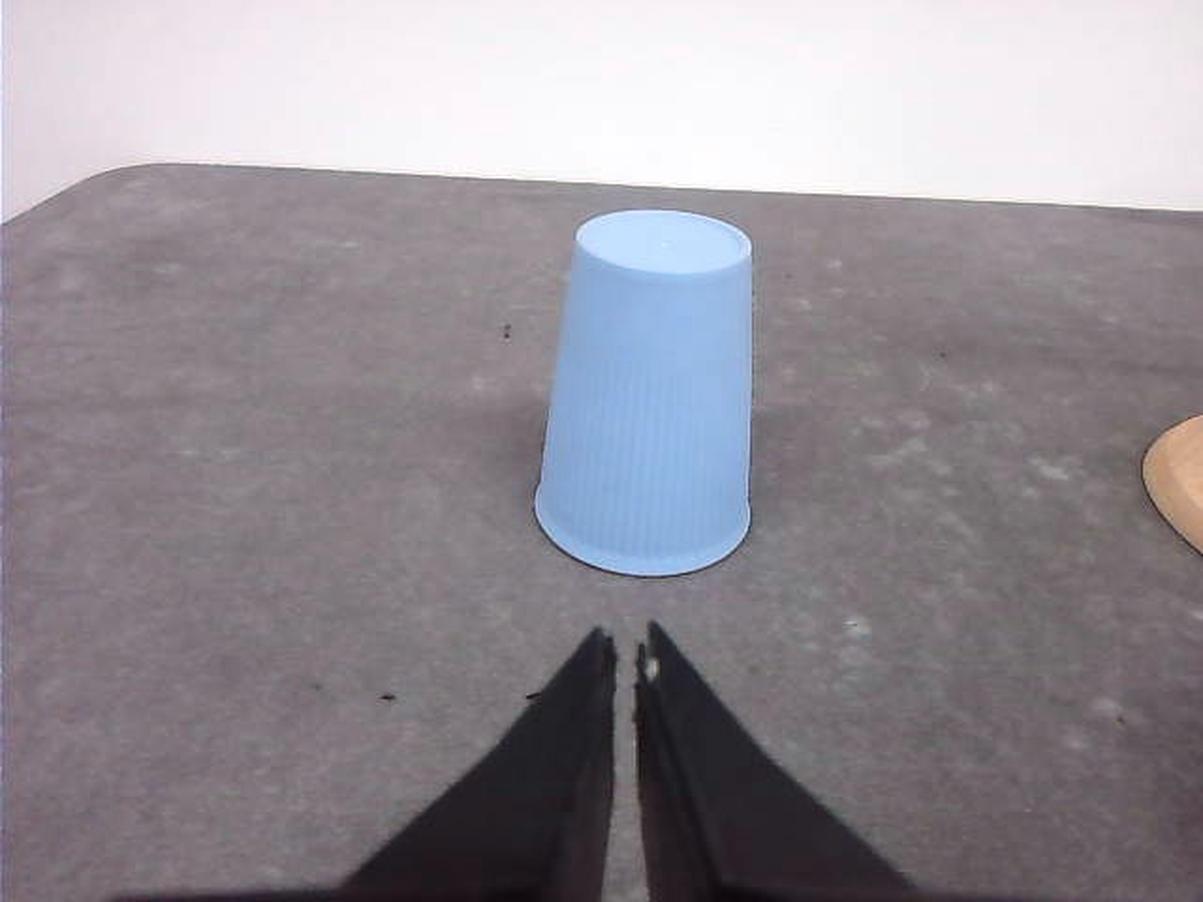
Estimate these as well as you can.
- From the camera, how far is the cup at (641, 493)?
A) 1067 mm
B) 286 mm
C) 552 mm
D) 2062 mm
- B) 286 mm
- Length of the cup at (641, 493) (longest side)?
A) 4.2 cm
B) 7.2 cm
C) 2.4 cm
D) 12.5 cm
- D) 12.5 cm
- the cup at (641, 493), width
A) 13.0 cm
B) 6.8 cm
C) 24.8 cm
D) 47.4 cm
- B) 6.8 cm
